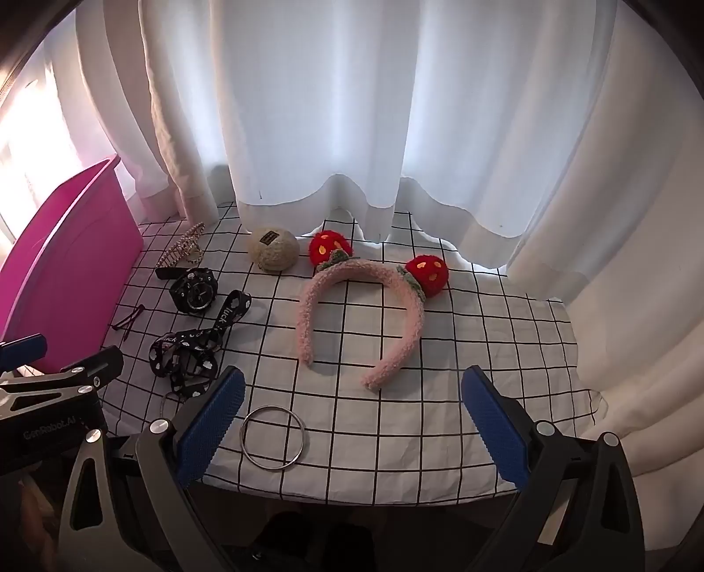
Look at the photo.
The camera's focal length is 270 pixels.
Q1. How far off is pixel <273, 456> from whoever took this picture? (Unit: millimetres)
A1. It's 236 millimetres away.

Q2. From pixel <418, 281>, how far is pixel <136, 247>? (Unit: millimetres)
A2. Roughly 476 millimetres.

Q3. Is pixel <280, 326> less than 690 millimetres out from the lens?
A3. Yes

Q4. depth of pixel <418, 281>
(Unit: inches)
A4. 13.0 inches.

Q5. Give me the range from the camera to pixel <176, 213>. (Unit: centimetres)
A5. It's about 44.1 centimetres away.

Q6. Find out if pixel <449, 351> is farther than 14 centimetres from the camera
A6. Yes

